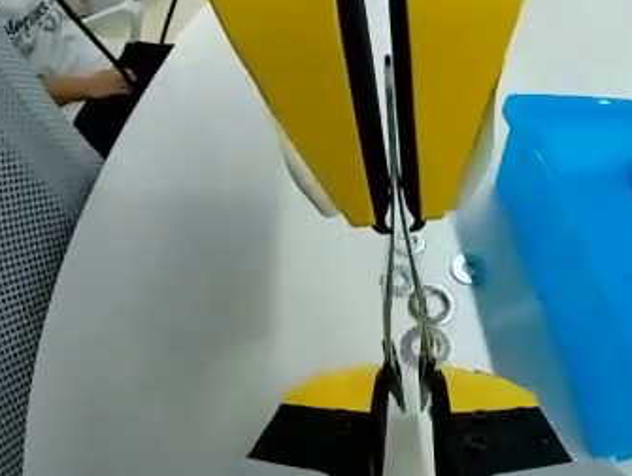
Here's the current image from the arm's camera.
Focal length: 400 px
The range from the camera to the spot at pixel <200, 407> is 5.7 inches.
The estimated distance from the spot at pixel <483, 31> to the spot at pixel <200, 407> is 6.0 inches.
The spot at pixel <182, 114> sits 10.3 inches from the camera.
Comparing how far the spot at pixel <121, 354> and the spot at pixel <531, 2> are from the camera, the farther is the spot at pixel <531, 2>.
The z-distance from the camera to the spot at pixel <206, 40> is 13.3 inches.
The distance from the camera to the spot at pixel <376, 133> is 2.4 inches.
Measured from the camera, the spot at pixel <483, 31> is 1.8 inches away.
The spot at pixel <182, 114> and the spot at pixel <376, 133> are 9.4 inches apart.
